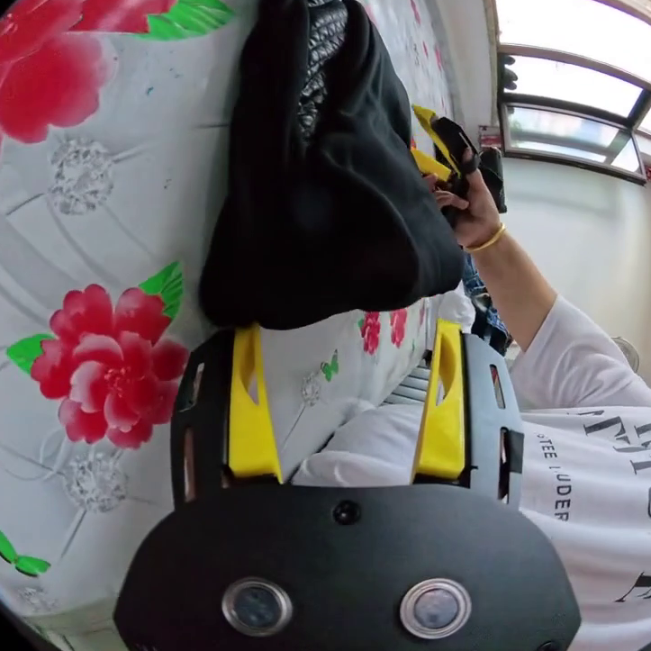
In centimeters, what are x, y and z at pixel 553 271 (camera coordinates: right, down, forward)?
(187.3, -43.8, 151.2)

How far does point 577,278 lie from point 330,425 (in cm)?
233.0

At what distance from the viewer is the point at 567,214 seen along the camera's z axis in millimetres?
1325

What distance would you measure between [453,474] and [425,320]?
2.686 ft

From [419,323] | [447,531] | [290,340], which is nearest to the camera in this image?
[447,531]

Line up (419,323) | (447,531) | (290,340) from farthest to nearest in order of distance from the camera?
(419,323)
(290,340)
(447,531)

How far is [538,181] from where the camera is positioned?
1447 mm

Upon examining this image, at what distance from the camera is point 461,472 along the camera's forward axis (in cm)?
5.9

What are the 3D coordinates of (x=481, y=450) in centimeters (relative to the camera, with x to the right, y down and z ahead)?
(4.5, 3.8, 6.1)

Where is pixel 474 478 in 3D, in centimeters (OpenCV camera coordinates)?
(4.0, 4.3, 5.4)

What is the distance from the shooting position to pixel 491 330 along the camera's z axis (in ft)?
2.867

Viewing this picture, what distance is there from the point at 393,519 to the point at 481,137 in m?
2.857

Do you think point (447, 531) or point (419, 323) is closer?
point (447, 531)

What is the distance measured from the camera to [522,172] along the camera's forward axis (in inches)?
60.40

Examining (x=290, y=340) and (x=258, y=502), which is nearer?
(x=258, y=502)

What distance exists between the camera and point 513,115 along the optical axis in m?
1.383

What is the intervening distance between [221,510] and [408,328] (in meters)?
0.586

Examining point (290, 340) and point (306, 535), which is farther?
point (290, 340)

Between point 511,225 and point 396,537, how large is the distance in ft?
8.240

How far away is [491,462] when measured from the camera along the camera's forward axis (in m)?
0.057

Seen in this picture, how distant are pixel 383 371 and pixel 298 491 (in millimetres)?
420

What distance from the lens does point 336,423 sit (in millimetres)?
308

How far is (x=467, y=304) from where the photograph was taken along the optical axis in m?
0.839
